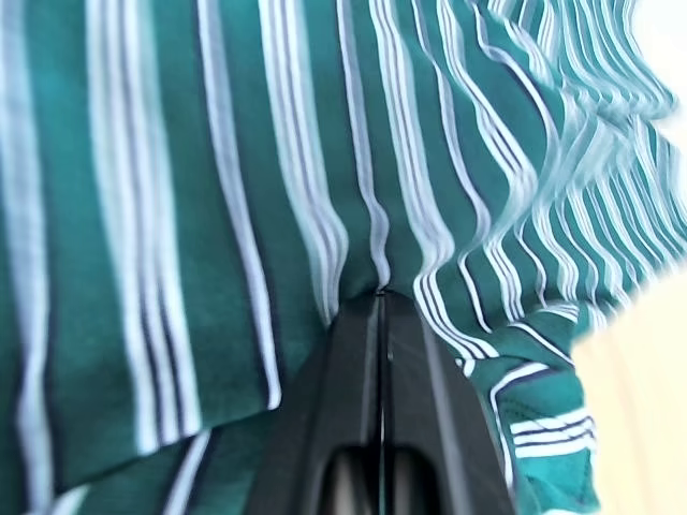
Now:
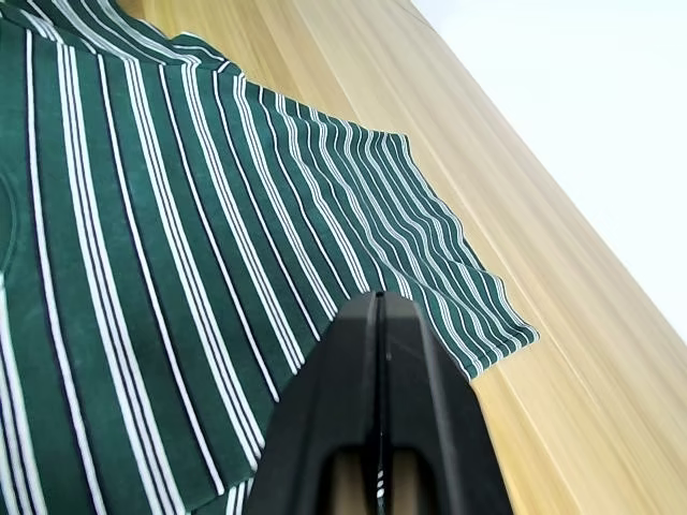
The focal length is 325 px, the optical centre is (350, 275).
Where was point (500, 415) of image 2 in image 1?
[632, 357]
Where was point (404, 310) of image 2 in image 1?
on the gripper
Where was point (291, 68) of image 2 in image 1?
out of view
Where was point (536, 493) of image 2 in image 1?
[647, 471]
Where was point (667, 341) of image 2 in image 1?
out of view
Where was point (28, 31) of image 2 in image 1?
out of view
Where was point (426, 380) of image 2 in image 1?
on the gripper
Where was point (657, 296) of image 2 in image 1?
out of view
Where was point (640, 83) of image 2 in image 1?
out of view
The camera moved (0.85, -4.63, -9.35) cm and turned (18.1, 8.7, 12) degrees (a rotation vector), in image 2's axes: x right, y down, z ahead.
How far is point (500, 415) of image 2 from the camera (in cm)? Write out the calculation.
Match in image 1: (632, 357)
Lens distortion: small
Without the rotation = (632, 357) rotated by (-18.1, -8.7, -12) degrees = (598, 403)
Parallax in x = 598 - 500 = 98 px
Pixels from centre = 598 - 350 = 248 px
Depth = (focal length * move right - pixels from centre * move ahead) / parallax = (325 * 0.85 - 248 * (-9.35)) / 98 = (276.25 - (-2318.8)) / 98 = 2595.05 / 98 = 26.5 cm
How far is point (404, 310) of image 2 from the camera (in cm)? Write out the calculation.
Match in image 1: it moves with the camera, so can't triangulate
Estimated depth ~ 7.8 cm
